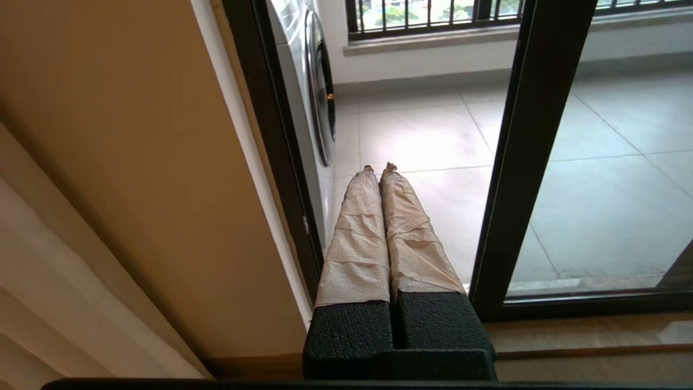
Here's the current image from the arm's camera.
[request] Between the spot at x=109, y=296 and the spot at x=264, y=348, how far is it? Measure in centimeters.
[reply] 45.9 centimeters
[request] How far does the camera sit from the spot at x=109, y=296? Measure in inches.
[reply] 30.0 inches
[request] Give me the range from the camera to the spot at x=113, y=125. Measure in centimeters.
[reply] 56.7 centimeters
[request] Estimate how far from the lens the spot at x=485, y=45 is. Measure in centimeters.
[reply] 227.8 centimeters
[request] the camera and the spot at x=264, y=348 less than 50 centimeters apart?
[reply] Nope
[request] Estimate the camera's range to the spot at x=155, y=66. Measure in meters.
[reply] 0.489 meters
